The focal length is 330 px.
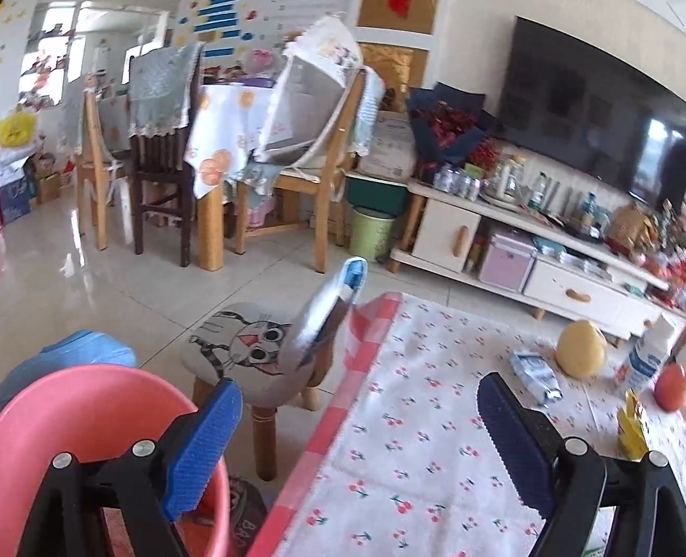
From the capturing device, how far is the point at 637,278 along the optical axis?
1.122 m

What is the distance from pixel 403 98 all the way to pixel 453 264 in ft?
2.921

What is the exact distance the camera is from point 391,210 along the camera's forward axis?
5.004 ft

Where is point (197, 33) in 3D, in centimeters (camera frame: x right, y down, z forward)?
(-109.2, -180.9, 171.3)

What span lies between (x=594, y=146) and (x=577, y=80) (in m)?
0.347

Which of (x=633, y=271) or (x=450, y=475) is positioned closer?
(x=450, y=475)

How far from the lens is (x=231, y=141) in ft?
3.636

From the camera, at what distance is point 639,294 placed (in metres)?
1.124

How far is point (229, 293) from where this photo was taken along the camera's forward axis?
1232 mm

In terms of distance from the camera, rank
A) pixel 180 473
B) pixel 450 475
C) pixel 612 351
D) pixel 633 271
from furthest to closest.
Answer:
pixel 612 351, pixel 633 271, pixel 450 475, pixel 180 473

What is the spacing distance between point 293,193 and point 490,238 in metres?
1.154

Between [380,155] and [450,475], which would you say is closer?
[450,475]

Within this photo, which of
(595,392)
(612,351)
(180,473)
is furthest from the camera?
(612,351)

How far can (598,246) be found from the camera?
1.209m

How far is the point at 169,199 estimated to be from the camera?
58.41 inches

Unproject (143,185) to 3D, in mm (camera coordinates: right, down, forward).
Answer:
(-976, -458, 1333)

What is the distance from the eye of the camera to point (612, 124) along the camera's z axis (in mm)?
1076

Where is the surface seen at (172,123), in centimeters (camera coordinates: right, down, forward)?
(-61.3, -55.5, 95.6)

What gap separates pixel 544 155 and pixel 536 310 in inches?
30.70

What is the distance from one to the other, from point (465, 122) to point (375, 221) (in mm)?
645

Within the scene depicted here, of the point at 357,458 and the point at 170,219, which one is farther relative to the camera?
the point at 170,219

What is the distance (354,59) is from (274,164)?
548 millimetres

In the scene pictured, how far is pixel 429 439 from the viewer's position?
26.5 centimetres
